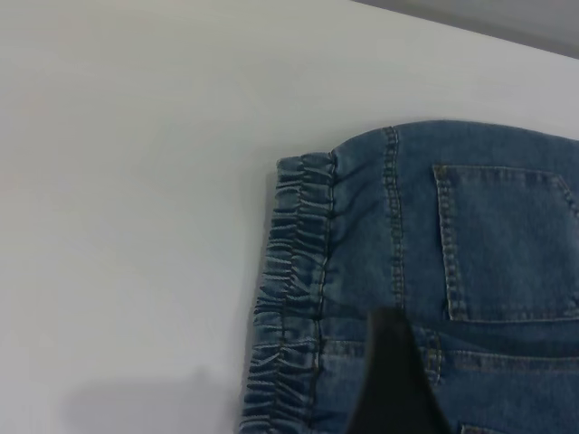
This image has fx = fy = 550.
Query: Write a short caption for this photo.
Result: Folded denim garment on a pale tabletop
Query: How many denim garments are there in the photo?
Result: one
Query: Which is more close to camera, the point at <326, 52> or the waistband at pixel <290, 316>?
Result: Pretty sure it's the waistband at pixel <290, 316>.
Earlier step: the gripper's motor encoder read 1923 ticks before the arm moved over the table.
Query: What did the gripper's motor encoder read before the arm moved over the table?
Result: It read 1923 ticks.
Query: Give the 3D distance separating the waistband at pixel <290, 316> and the point at <38, 223>.
Result: The distance is about 17.1 cm.
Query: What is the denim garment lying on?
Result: a pale, flat surface
